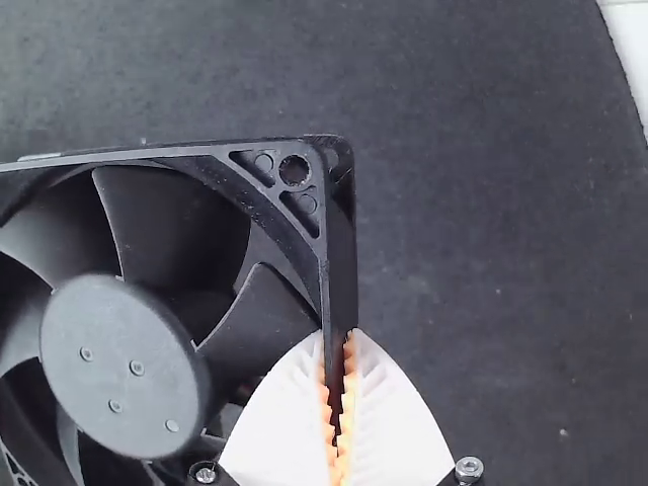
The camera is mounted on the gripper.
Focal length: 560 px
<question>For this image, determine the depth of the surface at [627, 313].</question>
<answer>233 millimetres.</answer>
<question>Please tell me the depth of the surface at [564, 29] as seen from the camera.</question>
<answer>232 millimetres.</answer>
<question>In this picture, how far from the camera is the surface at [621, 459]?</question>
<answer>233 millimetres.</answer>
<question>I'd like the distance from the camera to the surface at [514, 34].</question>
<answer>237 millimetres.</answer>
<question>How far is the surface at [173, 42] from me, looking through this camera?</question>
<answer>262 millimetres.</answer>
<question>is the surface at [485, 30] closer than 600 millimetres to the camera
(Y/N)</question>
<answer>Y.</answer>
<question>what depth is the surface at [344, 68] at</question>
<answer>250 millimetres.</answer>
